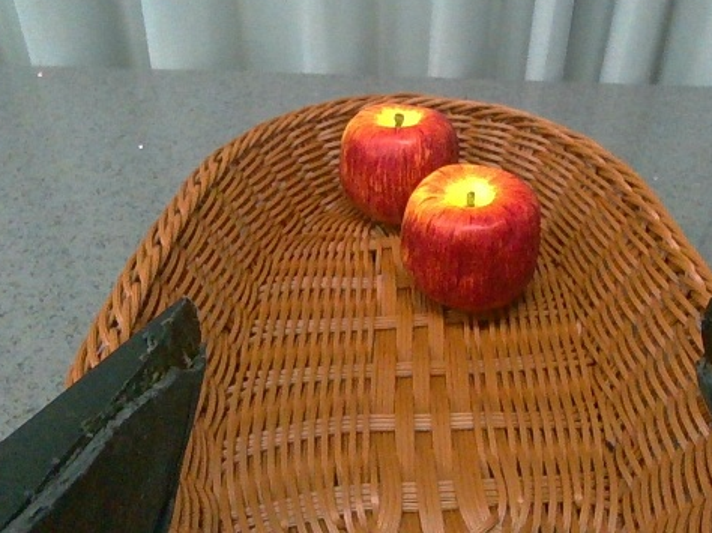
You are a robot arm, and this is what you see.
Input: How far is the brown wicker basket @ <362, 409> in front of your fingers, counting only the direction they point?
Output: 3.8 in
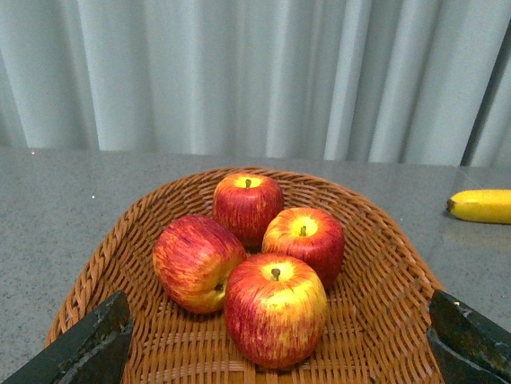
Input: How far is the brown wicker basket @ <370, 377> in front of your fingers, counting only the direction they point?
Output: 3.1 in
